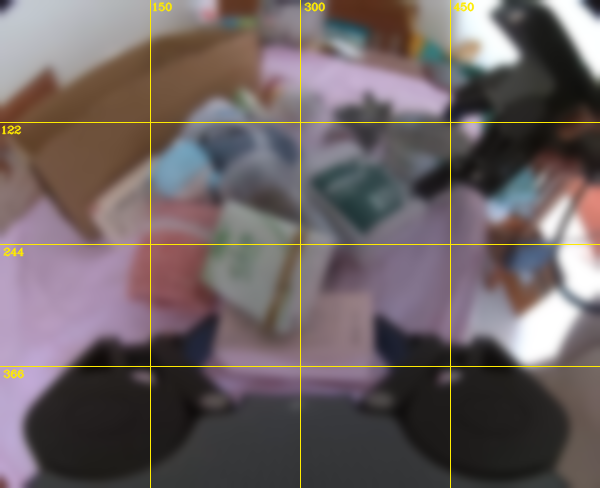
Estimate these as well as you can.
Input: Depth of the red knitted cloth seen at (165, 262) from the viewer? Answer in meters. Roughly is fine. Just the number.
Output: 0.16
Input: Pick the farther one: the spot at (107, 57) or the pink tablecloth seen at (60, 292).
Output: spot at (107, 57)
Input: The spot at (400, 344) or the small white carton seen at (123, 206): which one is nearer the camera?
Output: spot at (400, 344)
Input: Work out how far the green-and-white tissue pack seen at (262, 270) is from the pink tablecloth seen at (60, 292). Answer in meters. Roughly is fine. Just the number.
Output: 0.21
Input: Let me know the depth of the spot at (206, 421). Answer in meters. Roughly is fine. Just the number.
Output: 0.05
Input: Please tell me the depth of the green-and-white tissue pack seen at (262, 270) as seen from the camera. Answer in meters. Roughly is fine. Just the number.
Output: 0.12
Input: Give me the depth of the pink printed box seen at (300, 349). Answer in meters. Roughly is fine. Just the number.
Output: 0.12
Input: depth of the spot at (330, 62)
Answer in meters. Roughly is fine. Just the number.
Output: 0.43
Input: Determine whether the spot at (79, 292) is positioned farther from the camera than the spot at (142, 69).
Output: No
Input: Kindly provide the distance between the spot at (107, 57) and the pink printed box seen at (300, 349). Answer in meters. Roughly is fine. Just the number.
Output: 0.62
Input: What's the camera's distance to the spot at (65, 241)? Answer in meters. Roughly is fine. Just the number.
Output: 0.21
